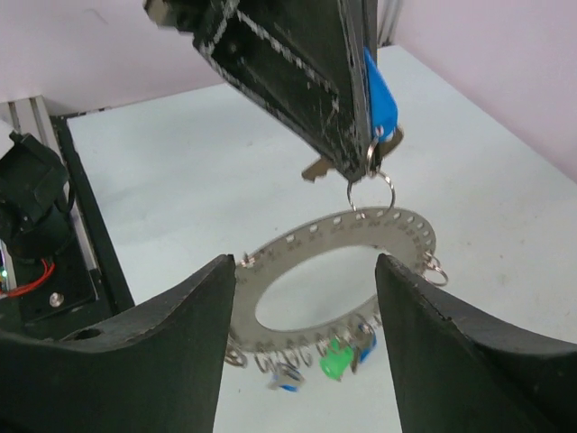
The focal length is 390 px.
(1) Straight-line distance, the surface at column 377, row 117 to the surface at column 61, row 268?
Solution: 43.5 centimeters
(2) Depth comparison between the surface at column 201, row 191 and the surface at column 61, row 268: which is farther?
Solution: the surface at column 201, row 191
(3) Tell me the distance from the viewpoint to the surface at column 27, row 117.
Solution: 62.4 centimeters
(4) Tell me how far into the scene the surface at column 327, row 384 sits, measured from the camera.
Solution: 40.7 centimeters
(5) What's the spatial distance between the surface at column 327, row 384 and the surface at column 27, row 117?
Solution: 60.1 centimeters
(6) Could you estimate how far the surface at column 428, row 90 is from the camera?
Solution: 77.9 centimeters
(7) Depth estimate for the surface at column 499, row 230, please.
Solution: 56.0 centimeters
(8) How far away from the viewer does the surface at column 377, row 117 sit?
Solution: 15.2 centimeters
